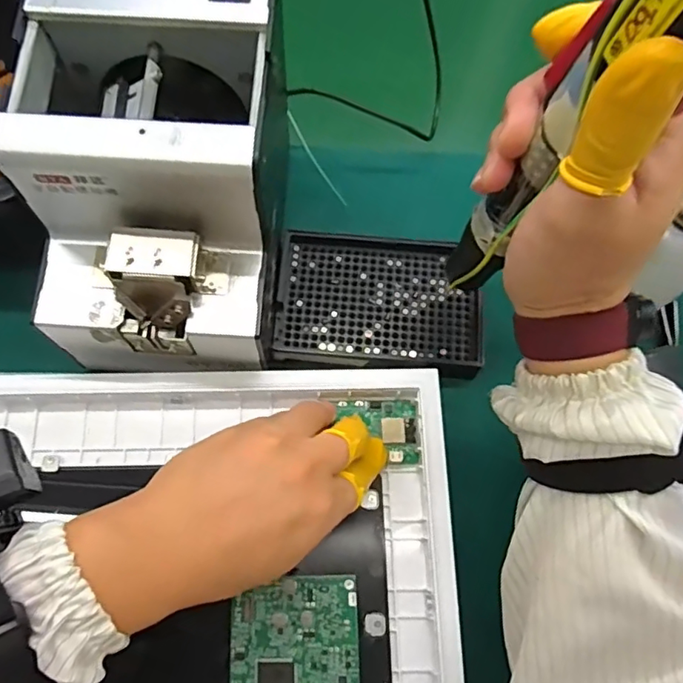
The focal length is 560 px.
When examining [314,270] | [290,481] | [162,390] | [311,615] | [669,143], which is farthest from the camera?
[314,270]

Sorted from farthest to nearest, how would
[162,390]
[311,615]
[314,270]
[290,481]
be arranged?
[314,270]
[162,390]
[311,615]
[290,481]

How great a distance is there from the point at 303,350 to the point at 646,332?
198 millimetres

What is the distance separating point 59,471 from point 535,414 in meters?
0.270

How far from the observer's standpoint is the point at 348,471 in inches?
11.24

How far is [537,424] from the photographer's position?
24.9 cm

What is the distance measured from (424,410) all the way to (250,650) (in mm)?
168

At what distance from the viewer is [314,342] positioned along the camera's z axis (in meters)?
0.375

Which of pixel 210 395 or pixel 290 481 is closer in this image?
pixel 290 481

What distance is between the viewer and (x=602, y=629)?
9.21 inches

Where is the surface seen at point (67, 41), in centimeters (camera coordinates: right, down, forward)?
(-14.6, -15.5, 30.9)

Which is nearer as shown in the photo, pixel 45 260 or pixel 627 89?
pixel 627 89

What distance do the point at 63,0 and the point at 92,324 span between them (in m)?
0.159

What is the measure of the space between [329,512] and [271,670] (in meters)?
0.104

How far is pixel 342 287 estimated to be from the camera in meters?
0.392

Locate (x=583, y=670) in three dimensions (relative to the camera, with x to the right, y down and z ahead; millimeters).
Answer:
(106, 146, 237)

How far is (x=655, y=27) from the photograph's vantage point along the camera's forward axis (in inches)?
6.88

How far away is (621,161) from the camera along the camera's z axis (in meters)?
0.193

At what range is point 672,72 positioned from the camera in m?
0.171

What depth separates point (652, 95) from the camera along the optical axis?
6.92 inches

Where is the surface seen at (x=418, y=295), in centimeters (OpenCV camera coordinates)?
(5.1, -2.8, 39.1)

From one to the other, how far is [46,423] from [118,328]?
0.296ft

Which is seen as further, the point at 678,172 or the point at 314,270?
the point at 314,270
